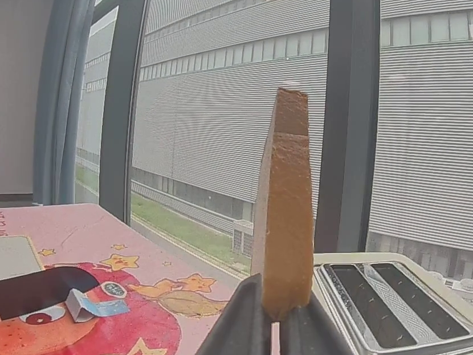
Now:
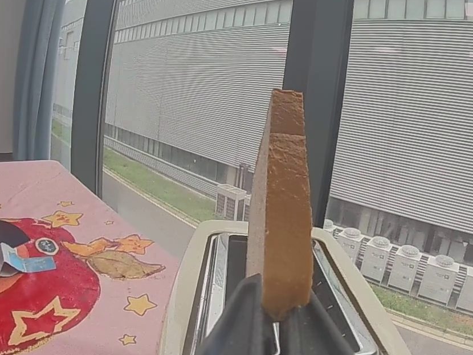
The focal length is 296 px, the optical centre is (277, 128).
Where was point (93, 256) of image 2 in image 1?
[163, 296]
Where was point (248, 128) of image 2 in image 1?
hidden
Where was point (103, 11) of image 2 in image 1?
[128, 56]
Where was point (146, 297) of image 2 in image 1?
hidden
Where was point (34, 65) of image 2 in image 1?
[58, 108]
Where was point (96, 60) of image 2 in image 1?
[122, 103]
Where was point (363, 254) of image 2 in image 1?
hidden
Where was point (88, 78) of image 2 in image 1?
[116, 121]
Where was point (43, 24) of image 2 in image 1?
[66, 69]
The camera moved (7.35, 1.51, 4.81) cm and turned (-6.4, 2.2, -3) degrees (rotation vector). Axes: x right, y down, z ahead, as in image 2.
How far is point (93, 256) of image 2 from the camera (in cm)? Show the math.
Match in image 1: (163, 296)
Lens distortion: too large to triangulate
Estimated depth ≈ 41.3 cm
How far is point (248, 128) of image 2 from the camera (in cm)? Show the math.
Match in image 1: hidden, so can't triangulate
Estimated depth ≈ 81.1 cm
